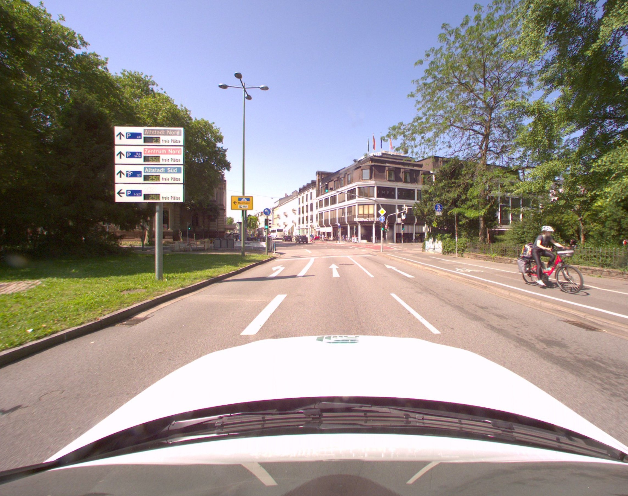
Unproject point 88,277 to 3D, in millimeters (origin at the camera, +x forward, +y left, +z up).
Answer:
(8918, 6962, -887)

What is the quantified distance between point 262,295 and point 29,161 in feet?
39.5

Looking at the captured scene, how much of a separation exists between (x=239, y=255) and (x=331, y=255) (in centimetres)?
738

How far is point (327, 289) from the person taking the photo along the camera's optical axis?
7742mm

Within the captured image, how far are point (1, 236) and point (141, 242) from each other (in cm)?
2830

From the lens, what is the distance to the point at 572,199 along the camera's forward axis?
1051cm

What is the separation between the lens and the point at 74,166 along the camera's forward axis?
14543mm

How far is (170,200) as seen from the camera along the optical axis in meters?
8.77

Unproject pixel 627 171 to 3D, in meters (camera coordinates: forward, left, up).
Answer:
(5.84, -7.72, 1.85)

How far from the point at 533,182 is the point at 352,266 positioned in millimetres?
8902

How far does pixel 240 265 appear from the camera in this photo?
13997 millimetres

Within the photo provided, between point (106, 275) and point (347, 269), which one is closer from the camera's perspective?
point (106, 275)

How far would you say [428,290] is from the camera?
7481 mm

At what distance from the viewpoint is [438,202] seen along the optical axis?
2129 cm

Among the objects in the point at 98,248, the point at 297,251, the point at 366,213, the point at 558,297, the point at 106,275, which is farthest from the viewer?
the point at 366,213

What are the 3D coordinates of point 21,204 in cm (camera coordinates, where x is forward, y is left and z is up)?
(1376, 1387, 208)

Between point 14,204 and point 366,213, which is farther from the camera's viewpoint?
point 366,213

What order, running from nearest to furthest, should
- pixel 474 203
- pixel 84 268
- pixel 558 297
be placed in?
1. pixel 558 297
2. pixel 84 268
3. pixel 474 203

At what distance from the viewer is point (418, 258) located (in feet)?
56.7

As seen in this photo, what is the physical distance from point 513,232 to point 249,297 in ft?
43.9

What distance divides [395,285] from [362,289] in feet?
4.44

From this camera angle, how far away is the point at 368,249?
1219 inches

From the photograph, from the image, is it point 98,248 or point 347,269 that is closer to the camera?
point 347,269
